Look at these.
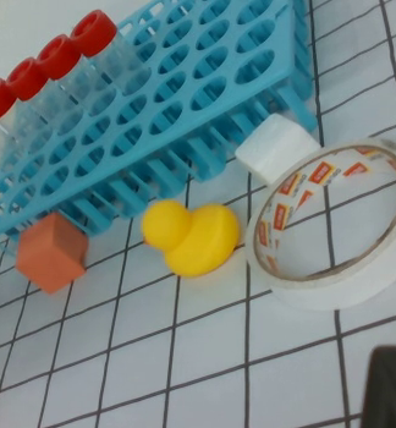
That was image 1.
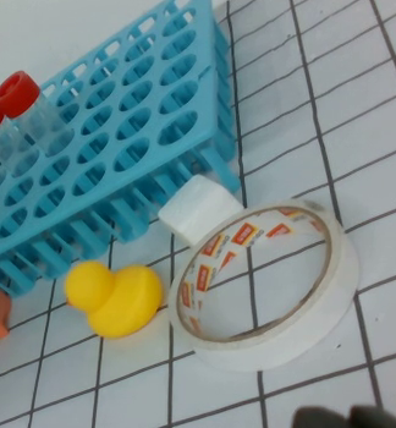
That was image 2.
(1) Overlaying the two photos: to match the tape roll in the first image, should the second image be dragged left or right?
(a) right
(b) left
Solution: a
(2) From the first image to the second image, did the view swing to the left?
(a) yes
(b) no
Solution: b
